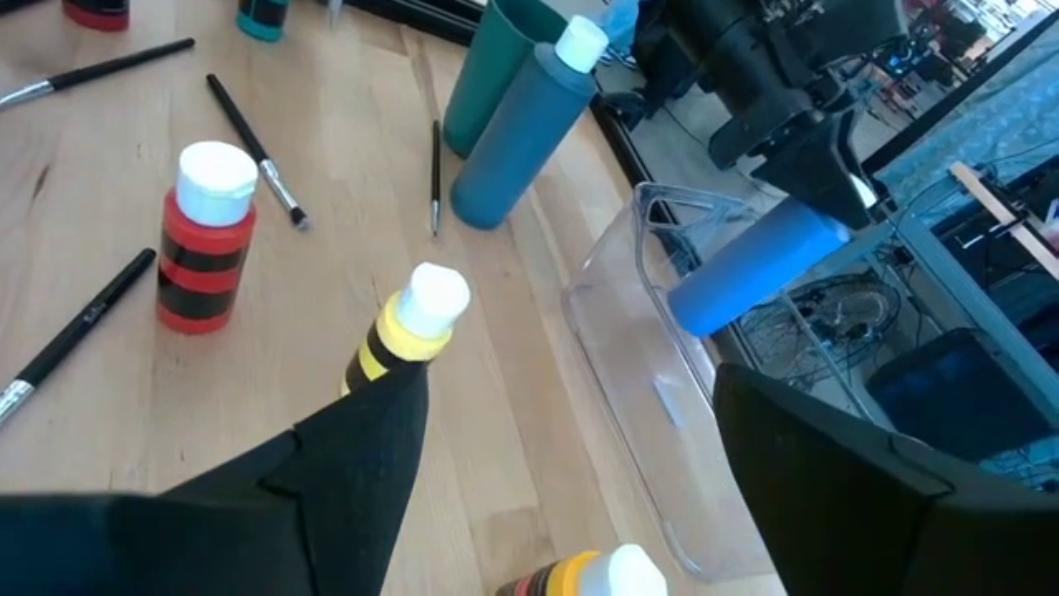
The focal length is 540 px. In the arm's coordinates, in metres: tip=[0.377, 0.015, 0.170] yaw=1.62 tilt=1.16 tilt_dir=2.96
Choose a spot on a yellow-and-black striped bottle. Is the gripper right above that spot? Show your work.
Yellow-and-black striped bottle: pixel (409, 333)
Where the gripper would land: (346, 594)
Gap right in the picture ≈ -0.012 m (as if seen from straight overhead; perspective puts the point's pixel right of the landing spot)
Gap up in the picture ≈ 0.086 m
Picture right, in the arm's axes = (cos(yaw), sin(yaw)) = (cos(1.62), sin(1.62)) = (-0.049, 0.999)
Picture up, in the arm's axes = (-sin(yaw), cos(yaw)) = (-0.999, -0.049)
Move = gap right × picture right + gap up × picture up = -0.012 × (-0.049, 0.999) + 0.086 × (-0.999, -0.049) = (-0.085, -0.016) m
Target = tip + move = (0.377, 0.015) + (-0.085, -0.016) = (0.292, -0.001) m
Distance to move = √((-0.085)² + (-0.016)²) = 0.086 m
Lined up (within 0.02 m)? 0.086 ≥ 0.02, so no
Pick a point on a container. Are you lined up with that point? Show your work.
Container: pixel (475, 98)
Where the gripper would land: (346, 594)
Gap right in the picture ≈ 0.005 m
Gap up in the picture ≈ 0.335 m
Picture right, in the arm's axes = (cos(yaw), sin(yaw)) = (cos(1.62), sin(1.62)) = (-0.049, 0.999)
Picture up, in the arm's axes = (-sin(yaw), cos(yaw)) = (-0.999, -0.049)
Move = gap right × picture right + gap up × picture up = 0.005 × (-0.049, 0.999) + 0.335 × (-0.999, -0.049) = (-0.335, -0.011) m
Target = tip + move = (0.377, 0.015) + (-0.335, -0.011) = (0.042, 0.004) m
Distance to move = √((-0.335)² + (-0.011)²) = 0.335 m
Lined up (within 0.02 m)? 0.335 ≥ 0.02, so no
